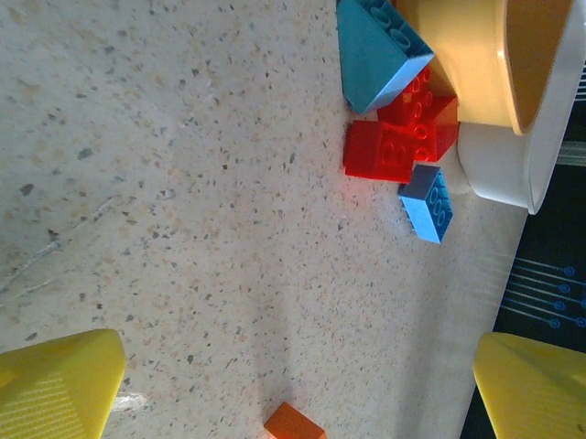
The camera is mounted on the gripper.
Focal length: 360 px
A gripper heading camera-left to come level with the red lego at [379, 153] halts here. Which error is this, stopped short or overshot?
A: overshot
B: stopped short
A: overshot
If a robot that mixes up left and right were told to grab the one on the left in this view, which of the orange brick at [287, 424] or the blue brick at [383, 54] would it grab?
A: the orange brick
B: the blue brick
B: the blue brick
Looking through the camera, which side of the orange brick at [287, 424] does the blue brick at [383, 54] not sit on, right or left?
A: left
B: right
A: left
